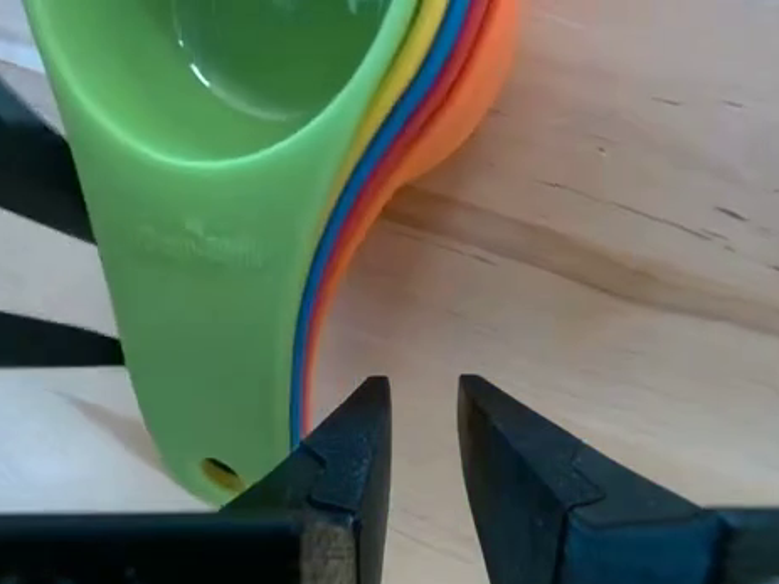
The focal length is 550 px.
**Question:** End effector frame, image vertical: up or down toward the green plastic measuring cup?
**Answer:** up

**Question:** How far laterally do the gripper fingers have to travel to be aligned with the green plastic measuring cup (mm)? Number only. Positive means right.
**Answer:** -45

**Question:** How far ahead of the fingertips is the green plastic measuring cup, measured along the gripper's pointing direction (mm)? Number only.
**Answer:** 27

